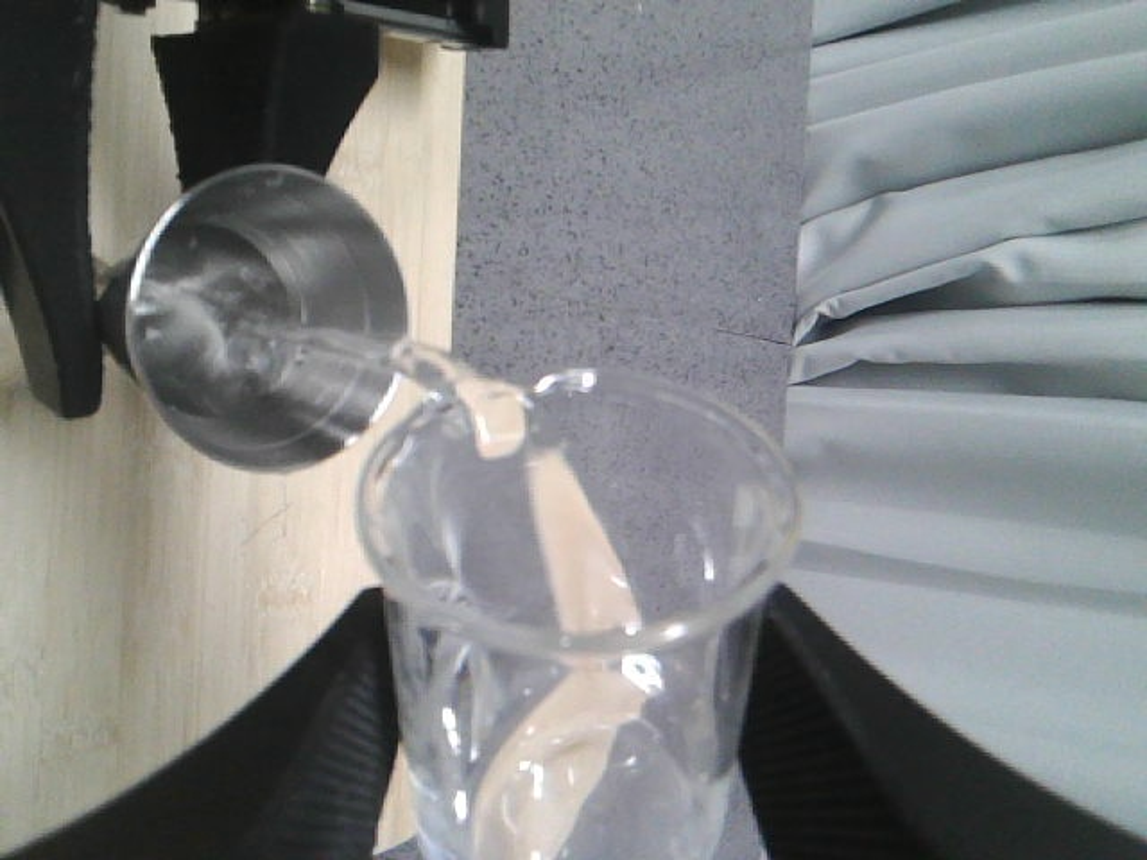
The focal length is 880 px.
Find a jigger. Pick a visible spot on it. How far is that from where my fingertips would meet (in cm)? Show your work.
Where the fingertips would meet: at (585, 649), depth ≈ 11.7 cm
Jigger: at (244, 309), depth ≈ 14.8 cm
Ahead = object depth − fingertip depth = 14.8 − 11.7 = 3.1 cm
Right of the fingertips ≈ -5.7 cm
Down from the fingertips ≈ -4.9 cm
Distance = √(ahead² + right² + down²) = √(3.1² + (-5.7)² + (-4.9)²) = 8.1 cm
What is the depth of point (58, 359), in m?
0.144
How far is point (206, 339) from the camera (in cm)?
14.4
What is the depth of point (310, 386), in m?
0.153
